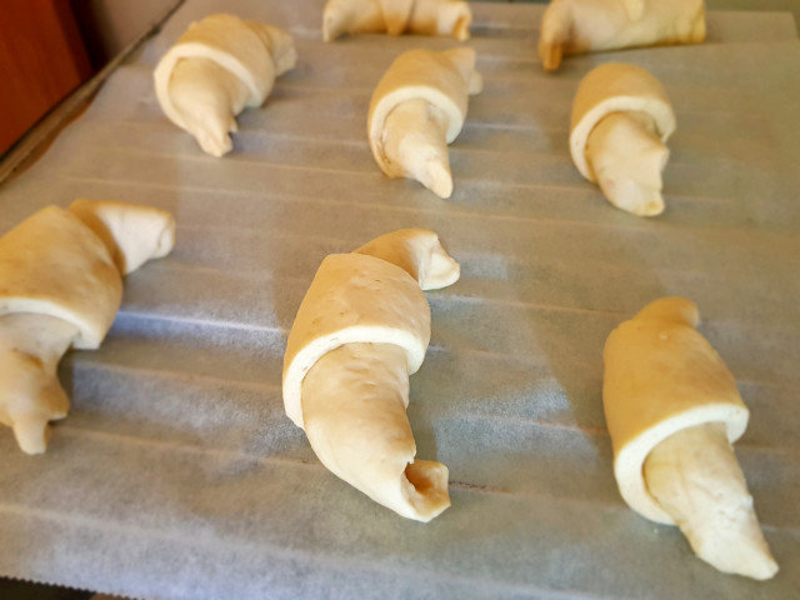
the small croissant near (x=421, y=114) z-depth: 485 mm
the crescent roll dough near (x=369, y=366) distance from viewpoint: 379 mm
farther object (pixel (x=314, y=5) | pixel (x=44, y=291)): Pixel (x=314, y=5)
range to pixel (x=714, y=389): 360 mm
pixel (x=166, y=35) depth estimate: 597 mm
